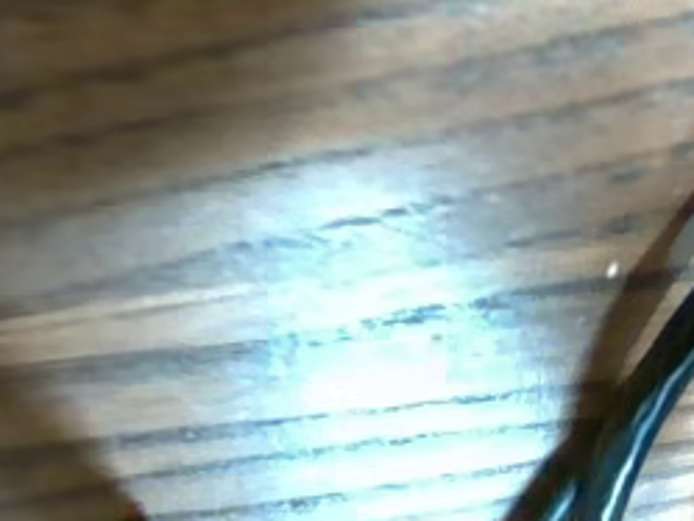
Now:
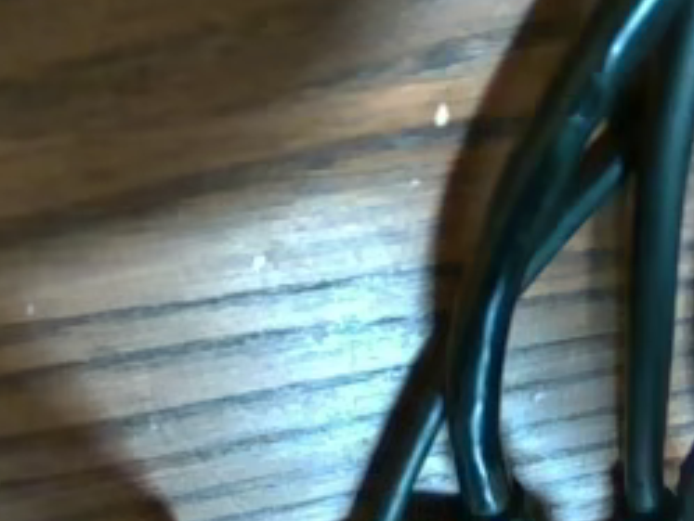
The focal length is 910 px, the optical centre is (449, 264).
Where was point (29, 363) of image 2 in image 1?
[228, 455]
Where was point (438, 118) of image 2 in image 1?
[609, 272]
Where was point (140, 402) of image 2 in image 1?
[312, 487]
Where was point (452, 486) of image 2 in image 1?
out of view
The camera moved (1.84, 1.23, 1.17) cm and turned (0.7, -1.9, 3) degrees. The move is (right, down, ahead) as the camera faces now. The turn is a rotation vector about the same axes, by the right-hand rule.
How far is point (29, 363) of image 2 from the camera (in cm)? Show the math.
In image 1: (228, 455)
Lens distortion: small
Without the rotation = (228, 455) rotated by (-0.7, 1.9, -3) degrees = (270, 476)
Disparity in x = 270 - 29 = 241 px
Pixels from centre = 270 - 449 = -179 px
Depth = (focal length * move right - pixels from centre * move ahead) / disparity = (910 * 1.84 - (-179) * 1.17) / 241 = (1674.4 - (-209.43)) / 241 = 1883.83 / 241 = 7.8 cm
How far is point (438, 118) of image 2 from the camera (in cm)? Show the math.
In image 1: (609, 272)
Lens distortion: small
Without the rotation = (609, 272) rotated by (-0.7, 1.9, -3) degrees = (641, 274)
Disparity in x = 641 - 438 = 203 px
Pixels from centre = 641 - 449 = 192 px
Depth = (focal length * move right - pixels from centre * move ahead) / disparity = (910 * 1.84 - 192 * 1.17) / 203 = (1674.4 - 224.64) / 203 = 1449.76 / 203 = 7.1 cm
